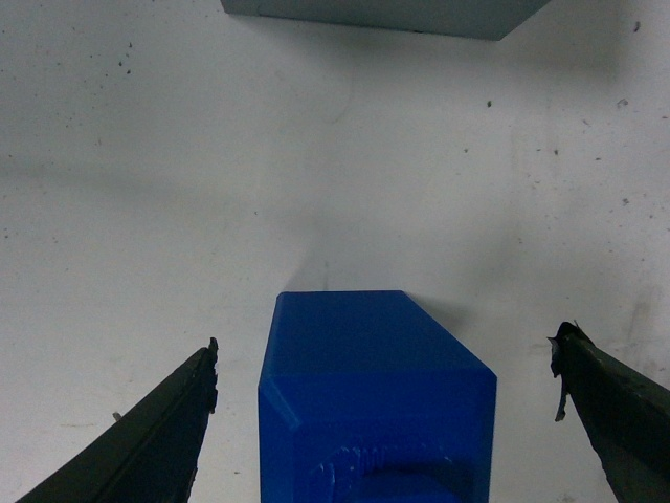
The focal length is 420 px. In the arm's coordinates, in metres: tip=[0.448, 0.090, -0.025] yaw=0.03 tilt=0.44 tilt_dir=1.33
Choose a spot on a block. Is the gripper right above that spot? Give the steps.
Block: pixel (372, 389)
Going straight down, the gripper lands at: (368, 350)
Gap right in the image ≈ -0.004 m
Gap up in the image ≈ 0.000 m
Image right, in the arm's axes = (cos(yaw), sin(yaw)) = (cos(0.03), sin(0.03)) = (1.000, 0.030)
Image up, in the arm's axes = (-sin(yaw), cos(yaw)) = (-0.030, 1.000)
Move = gap right * image right + gap up * image up = -0.004 * (1.000, 0.030) + 0.000 * (-0.030, 1.000) = (-0.004, 0.000) m
Goal = tip + move = (0.448, 0.090) + (-0.004, 0.000) = (0.444, 0.090) m
Distance to move = sqrt((-0.004)^2 + 0.000^2) = 0.004 m
Lined up (within 0.02 m)? 0.004 < 0.02, so yes
